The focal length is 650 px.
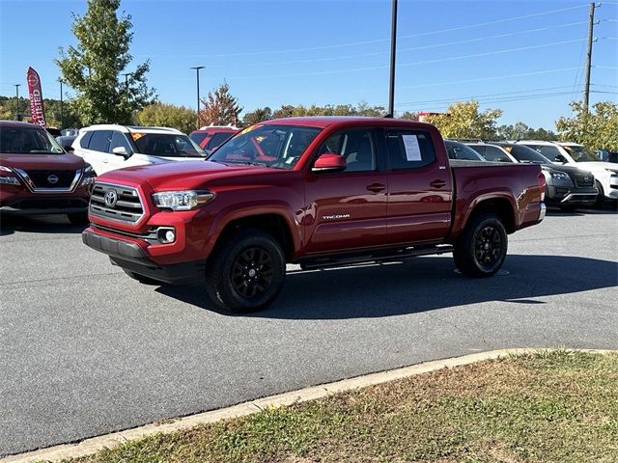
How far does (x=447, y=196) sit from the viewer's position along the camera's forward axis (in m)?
7.76

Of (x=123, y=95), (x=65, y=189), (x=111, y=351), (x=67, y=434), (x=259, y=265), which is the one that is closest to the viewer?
(x=67, y=434)

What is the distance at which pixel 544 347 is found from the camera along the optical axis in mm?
5602

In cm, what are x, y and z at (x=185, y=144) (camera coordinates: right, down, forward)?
(-264, -187, 1389)

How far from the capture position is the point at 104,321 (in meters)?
5.90

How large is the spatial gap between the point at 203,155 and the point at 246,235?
7.89m

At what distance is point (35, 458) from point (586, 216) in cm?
1610

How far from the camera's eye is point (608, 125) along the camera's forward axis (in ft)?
97.5

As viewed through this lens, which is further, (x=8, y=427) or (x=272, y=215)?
(x=272, y=215)

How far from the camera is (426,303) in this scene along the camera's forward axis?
278 inches

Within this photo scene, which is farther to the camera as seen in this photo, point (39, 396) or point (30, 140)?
point (30, 140)

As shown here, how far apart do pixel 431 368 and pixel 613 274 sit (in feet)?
17.8

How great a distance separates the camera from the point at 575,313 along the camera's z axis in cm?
689

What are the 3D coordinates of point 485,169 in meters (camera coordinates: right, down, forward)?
(2.24, -0.79, 8.22)

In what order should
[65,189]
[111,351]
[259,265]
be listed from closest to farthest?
[111,351] < [259,265] < [65,189]

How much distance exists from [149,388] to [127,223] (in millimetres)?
2114

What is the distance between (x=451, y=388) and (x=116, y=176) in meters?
3.90

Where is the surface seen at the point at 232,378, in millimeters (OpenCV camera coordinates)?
(-552, 1059, 4656)

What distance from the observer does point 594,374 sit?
15.6ft

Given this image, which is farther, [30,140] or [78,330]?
[30,140]

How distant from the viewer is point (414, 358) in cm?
526

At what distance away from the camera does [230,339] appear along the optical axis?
5551 millimetres

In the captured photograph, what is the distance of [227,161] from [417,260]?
375cm
